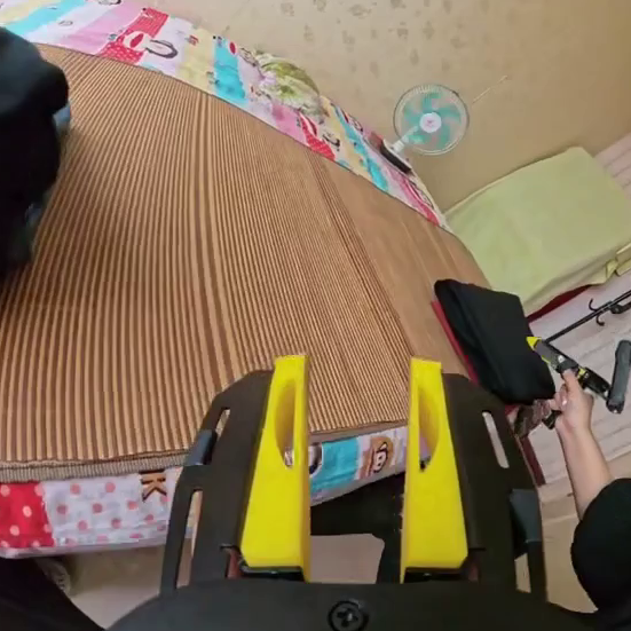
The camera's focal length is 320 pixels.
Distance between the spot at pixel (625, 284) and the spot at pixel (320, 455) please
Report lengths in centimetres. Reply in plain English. The estimated distance from the spot at pixel (320, 455) to the spot at pixel (625, 284) is 246.4 cm.
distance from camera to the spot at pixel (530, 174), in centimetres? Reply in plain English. The spot at pixel (530, 174) lies at roughly 181.5 cm from the camera.
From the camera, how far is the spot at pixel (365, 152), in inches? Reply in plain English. Along the camera's viewing axis, the spot at pixel (365, 152) is 47.7 in out.
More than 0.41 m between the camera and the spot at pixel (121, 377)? No
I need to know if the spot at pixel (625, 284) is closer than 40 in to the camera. No
